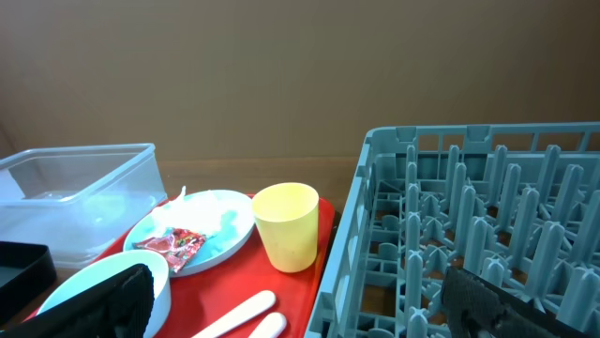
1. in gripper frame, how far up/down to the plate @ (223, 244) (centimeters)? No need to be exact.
down 19cm
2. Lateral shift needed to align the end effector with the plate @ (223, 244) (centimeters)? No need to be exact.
left 10cm
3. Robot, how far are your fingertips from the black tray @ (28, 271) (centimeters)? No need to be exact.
42cm
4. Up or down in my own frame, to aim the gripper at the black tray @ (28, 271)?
down
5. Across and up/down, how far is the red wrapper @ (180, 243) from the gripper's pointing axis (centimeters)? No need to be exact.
left 15cm and down 17cm
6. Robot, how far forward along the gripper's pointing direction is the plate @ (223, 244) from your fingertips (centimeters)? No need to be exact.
26cm
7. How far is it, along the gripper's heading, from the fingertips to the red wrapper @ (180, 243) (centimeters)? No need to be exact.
23cm
